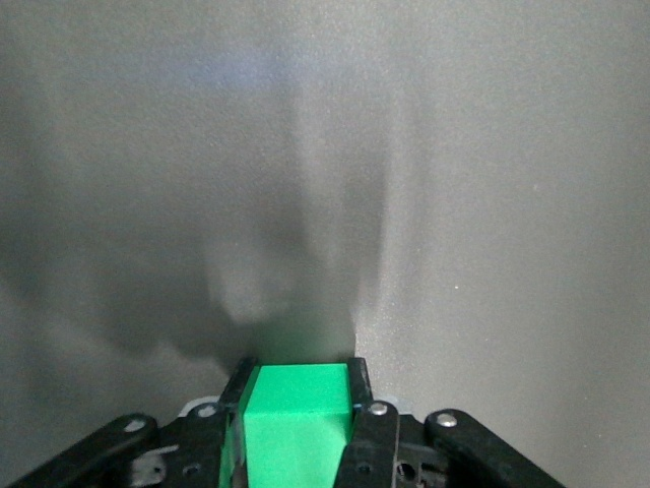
1. Is it pixel 566,409 or pixel 265,440 that's closer to the camera? Answer in JSON.
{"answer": "pixel 265,440"}
2. Are the camera and pixel 313,177 separated by more than 24 cm? Answer in JSON.
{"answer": false}
3. depth from camera for pixel 80,252
Report lengths in centimeters. Answer in JSON.
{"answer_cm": 13.6}
4. I want to know how far pixel 25,31 is from the camera. Report lengths in centimeters. Answer in JSON.
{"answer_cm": 11.5}
5. From this vantage point, how far off is pixel 212,119? Report lengths in centimeters. Answer in JSON.
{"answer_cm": 13.0}
6. Distance of pixel 540,262 from camera < 13 cm? Answer in JSON.
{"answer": false}
